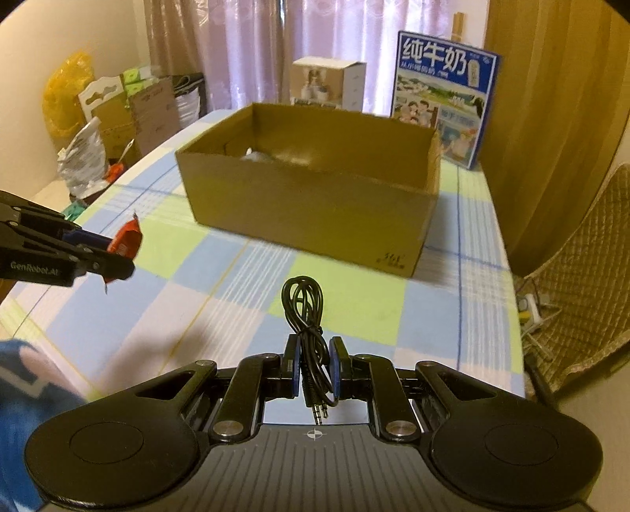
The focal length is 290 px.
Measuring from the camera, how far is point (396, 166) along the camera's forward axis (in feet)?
1.537

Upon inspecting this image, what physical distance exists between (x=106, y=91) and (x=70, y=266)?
1.688 m

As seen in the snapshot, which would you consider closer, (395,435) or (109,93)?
(395,435)

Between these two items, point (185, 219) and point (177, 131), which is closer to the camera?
point (185, 219)

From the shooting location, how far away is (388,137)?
43.5 cm

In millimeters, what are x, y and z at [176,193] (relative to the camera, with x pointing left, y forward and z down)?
(258, 499, -147)

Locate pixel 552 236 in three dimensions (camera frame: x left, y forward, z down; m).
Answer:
(-0.799, 0.744, -0.120)

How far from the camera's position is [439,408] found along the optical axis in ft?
0.213

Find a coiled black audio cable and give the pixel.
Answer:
(305,311)

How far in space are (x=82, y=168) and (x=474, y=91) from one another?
4.693 feet

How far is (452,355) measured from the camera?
0.289 m

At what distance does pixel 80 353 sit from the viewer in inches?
10.70

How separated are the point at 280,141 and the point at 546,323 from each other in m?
0.845

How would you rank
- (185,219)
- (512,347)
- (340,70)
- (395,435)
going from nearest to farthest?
(395,435) → (512,347) → (185,219) → (340,70)

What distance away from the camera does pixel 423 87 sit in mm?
513

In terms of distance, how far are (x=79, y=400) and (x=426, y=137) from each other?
60.0 cm

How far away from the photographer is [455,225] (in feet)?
1.445

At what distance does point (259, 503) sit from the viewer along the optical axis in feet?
0.120
